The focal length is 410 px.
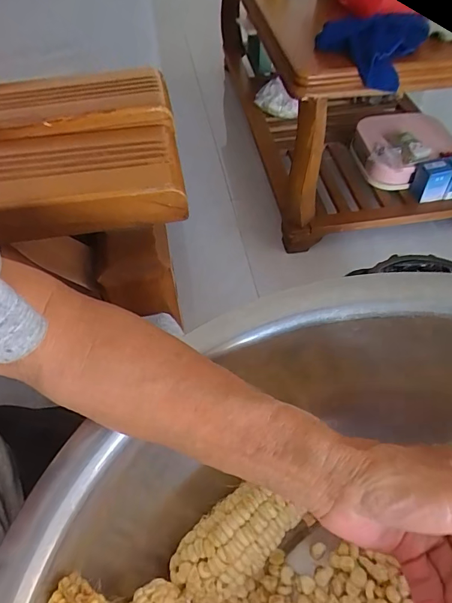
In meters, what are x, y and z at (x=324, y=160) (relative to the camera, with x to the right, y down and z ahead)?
(0.291, -0.417, 1.215)

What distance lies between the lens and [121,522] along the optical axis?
32.0 centimetres

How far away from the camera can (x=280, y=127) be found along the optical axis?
3.959 ft

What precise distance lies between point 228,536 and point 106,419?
0.11 meters

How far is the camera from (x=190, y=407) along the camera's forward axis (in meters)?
0.22

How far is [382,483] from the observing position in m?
0.19

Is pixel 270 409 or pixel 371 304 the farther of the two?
pixel 371 304

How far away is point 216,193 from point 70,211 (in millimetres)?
903

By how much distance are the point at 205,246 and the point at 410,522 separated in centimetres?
124.3

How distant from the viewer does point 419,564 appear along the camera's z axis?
0.710 feet

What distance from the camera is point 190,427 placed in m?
0.22

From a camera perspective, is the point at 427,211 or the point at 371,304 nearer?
the point at 371,304

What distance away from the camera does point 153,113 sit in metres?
0.42

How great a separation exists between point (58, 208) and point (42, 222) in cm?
2.2

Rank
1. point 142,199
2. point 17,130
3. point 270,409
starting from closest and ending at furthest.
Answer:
point 270,409, point 142,199, point 17,130

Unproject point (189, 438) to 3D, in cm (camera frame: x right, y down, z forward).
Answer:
(-2.0, 7.5, 22.5)

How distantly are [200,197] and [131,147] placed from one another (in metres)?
0.85

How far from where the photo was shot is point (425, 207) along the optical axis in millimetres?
1009

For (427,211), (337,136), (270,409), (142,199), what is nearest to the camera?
(270,409)

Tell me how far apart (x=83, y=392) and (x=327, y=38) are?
693 millimetres

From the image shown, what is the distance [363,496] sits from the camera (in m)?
0.19

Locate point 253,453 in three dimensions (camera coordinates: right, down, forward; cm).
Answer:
(1.4, 8.0, 21.7)

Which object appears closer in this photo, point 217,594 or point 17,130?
point 217,594
